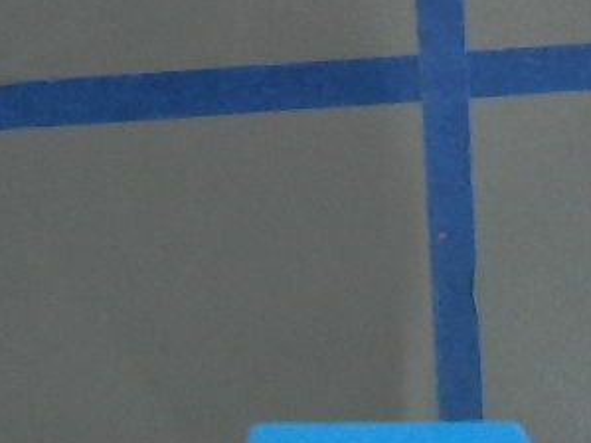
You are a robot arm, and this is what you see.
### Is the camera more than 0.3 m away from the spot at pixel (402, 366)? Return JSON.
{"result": false}

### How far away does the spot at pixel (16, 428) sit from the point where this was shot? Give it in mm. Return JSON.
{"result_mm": 204}

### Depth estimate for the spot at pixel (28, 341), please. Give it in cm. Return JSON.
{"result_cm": 20.0}

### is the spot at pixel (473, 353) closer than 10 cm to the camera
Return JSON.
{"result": false}

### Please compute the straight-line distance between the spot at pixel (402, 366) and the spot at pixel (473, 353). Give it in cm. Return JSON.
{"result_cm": 1.6}

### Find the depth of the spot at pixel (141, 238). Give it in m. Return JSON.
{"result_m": 0.196}

